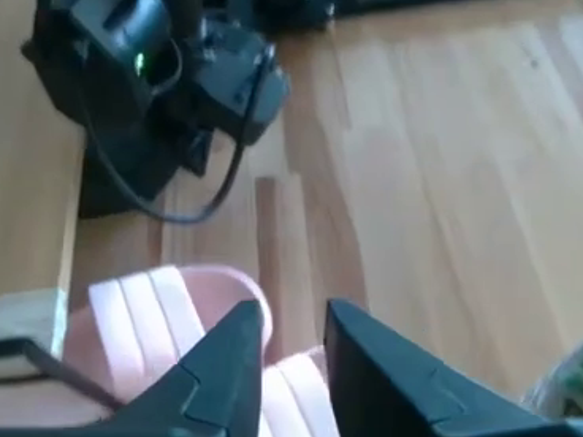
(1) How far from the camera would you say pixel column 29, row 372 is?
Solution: It's roughly 25.5 centimetres from the lens.
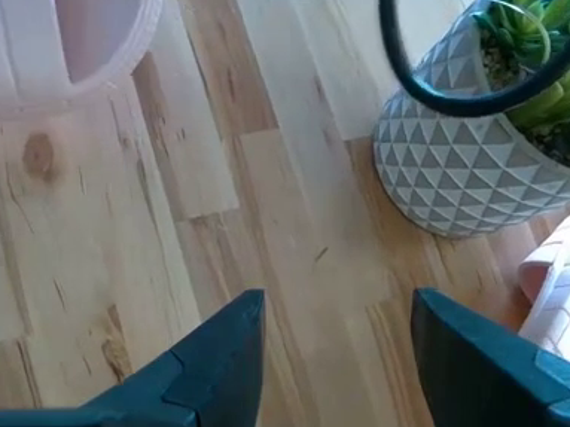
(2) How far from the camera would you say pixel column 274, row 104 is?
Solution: It's roughly 34.8 centimetres from the lens.
